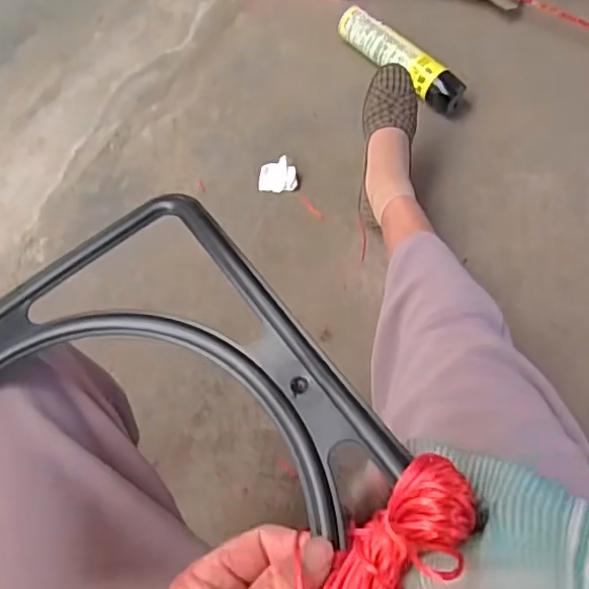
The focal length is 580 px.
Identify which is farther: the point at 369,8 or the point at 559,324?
the point at 369,8

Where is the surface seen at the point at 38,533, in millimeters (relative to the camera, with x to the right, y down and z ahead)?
(-136, 128, 310)

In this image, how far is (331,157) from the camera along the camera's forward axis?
1003 mm

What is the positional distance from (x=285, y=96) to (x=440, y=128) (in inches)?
11.27

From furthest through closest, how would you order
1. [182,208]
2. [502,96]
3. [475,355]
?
[502,96], [475,355], [182,208]

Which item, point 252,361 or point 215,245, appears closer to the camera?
point 252,361

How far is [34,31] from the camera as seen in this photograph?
117.9 centimetres

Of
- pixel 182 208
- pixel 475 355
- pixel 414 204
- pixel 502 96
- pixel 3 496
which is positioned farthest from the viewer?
pixel 502 96

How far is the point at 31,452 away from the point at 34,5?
1.177 m

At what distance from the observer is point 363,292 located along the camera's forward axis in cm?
89.8

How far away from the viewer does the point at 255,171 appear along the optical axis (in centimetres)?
100.2

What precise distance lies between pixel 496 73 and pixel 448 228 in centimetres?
36.6

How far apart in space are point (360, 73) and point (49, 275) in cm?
85.1

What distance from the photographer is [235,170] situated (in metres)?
1.002

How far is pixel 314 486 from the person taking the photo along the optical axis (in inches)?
11.30

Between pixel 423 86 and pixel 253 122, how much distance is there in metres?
0.307

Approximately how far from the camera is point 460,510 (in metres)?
0.238

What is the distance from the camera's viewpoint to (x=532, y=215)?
3.112 feet

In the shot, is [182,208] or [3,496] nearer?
[3,496]

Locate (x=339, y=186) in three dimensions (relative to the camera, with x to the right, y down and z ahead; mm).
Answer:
(76, -181, 978)

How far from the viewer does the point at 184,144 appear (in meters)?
1.032

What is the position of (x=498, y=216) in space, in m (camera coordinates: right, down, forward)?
(0.332, -0.128, 0.948)

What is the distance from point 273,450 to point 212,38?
0.802 m
